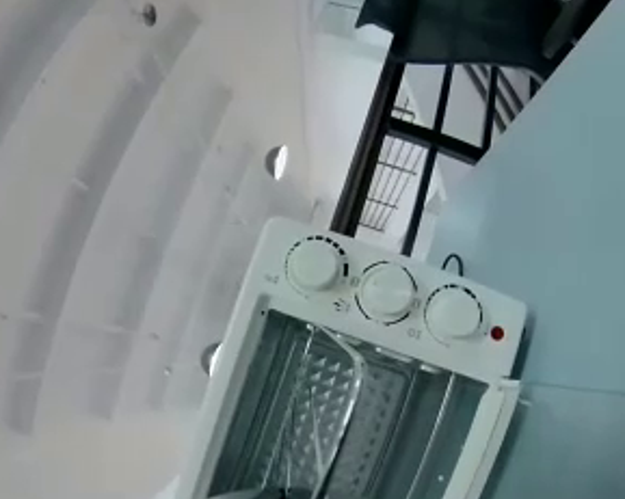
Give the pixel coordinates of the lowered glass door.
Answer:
[606,478]

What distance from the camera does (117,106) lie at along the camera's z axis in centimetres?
320.6

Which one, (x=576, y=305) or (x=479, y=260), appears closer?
(x=576, y=305)

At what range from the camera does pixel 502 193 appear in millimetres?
490

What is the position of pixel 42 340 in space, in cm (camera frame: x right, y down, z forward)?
(-284.0, 81.8, 269.9)

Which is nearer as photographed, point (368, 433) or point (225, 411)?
point (225, 411)

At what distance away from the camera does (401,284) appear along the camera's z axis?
0.874 feet

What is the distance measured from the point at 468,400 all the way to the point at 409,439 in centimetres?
17.0

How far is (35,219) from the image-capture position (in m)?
2.52

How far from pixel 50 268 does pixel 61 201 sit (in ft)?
2.27

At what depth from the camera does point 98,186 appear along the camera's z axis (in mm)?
3240

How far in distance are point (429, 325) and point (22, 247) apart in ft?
11.44

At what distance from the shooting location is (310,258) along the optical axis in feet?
0.90

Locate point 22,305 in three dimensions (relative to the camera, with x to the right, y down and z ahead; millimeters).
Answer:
(-2789, 399, 2464)

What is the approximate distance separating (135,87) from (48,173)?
4.637 ft

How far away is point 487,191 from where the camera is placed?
56.5cm

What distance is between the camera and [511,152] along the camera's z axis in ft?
1.66

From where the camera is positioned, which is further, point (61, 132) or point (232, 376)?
point (61, 132)
